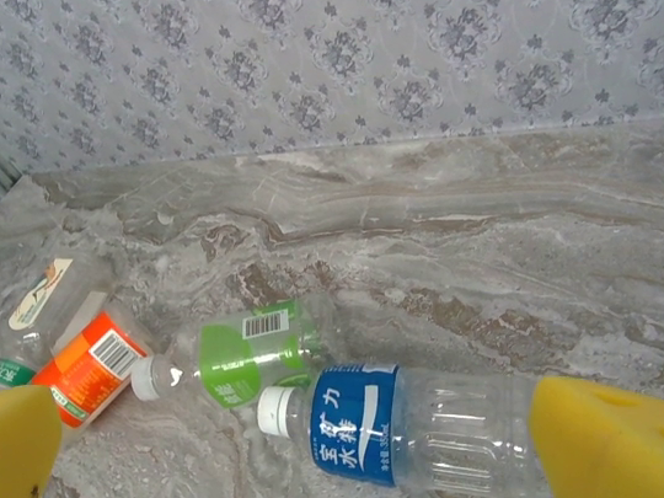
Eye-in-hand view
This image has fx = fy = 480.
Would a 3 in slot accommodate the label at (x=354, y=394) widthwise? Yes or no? Yes
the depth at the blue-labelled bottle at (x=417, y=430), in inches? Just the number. 10
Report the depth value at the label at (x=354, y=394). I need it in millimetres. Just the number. 272
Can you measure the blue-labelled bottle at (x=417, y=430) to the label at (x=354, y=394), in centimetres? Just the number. 4
